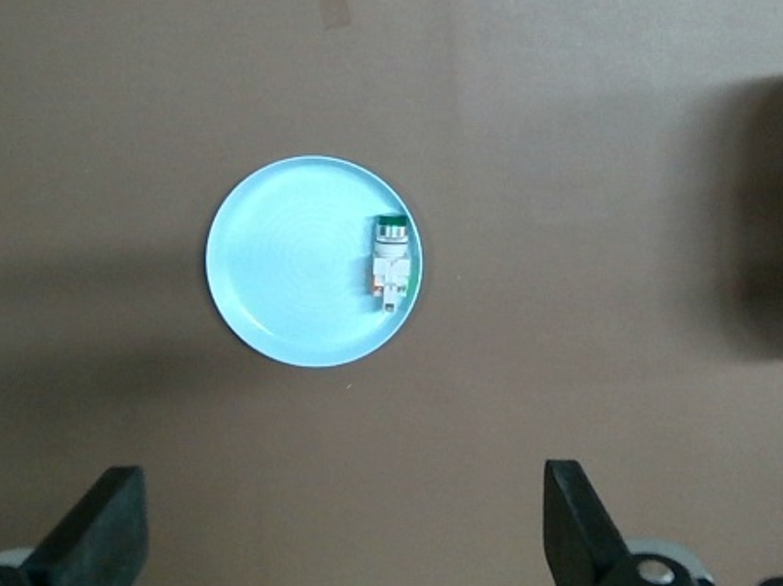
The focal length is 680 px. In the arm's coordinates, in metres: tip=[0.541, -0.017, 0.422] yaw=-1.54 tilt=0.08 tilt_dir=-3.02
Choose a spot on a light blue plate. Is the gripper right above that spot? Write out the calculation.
Light blue plate: at (290, 241)
Spot straight below the gripper: (375, 213)
Gap right in the image ≈ -0.075 m
Gap up in the image ≈ -0.024 m
Image right, in the arm's axes = (cos(yaw), sin(yaw)) = (cos(-1.54), sin(-1.54)) = (0.031, -1.000)
Image up, in the arm's axes = (-sin(yaw), cos(yaw)) = (1.000, 0.031)
Move = gap right × image right + gap up × image up = -0.075 × (0.031, -1.000) + (-0.024) × (1.000, 0.031) = (-0.026, 0.074) m
Goal = tip + move = (0.541, -0.017) + (-0.026, 0.074) = (0.515, 0.057) m
Length of the move = √((-0.026)² + 0.074²) = 0.078 m
Lined up (within 0.02 m)? 0.078 ≥ 0.02, so no
